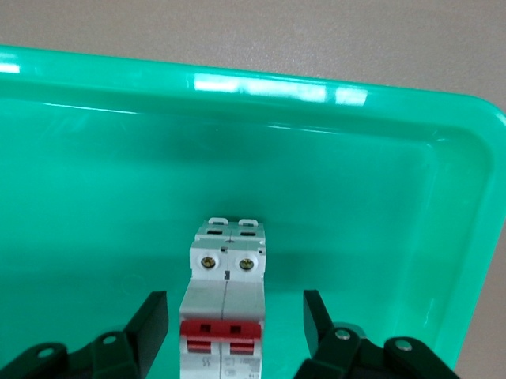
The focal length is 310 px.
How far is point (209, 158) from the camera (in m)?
0.172
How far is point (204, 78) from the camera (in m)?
0.133
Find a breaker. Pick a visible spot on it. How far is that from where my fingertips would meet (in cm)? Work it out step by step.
Where the fingertips would meet: at (234, 302), depth ≈ 16.4 cm
Breaker: at (222, 312), depth ≈ 12.4 cm
Ahead = object depth - fingertip depth = 12.4 - 16.4 = -4.0 cm
Right of the fingertips ≈ -0.2 cm
Down from the fingertips ≈ -1.0 cm
Straight-line distance = √(ahead² + right² + down²) = √((-4.0)² + (-0.2)² + (-1.0)²) = 4.1 cm
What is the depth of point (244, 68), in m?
0.160
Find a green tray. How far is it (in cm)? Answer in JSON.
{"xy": [373, 185], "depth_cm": 17.6}
